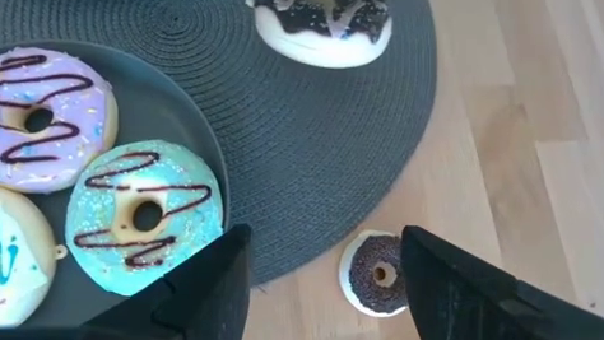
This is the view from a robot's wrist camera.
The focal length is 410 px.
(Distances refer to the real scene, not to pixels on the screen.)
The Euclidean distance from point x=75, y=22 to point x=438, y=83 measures 25.0 cm.
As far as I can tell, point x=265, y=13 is 23.3 cm from the camera.
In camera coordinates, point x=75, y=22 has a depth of 26.6 cm.
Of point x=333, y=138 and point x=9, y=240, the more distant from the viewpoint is point x=333, y=138.
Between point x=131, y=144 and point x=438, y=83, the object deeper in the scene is point x=438, y=83.
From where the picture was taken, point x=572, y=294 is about 27.5 cm away.
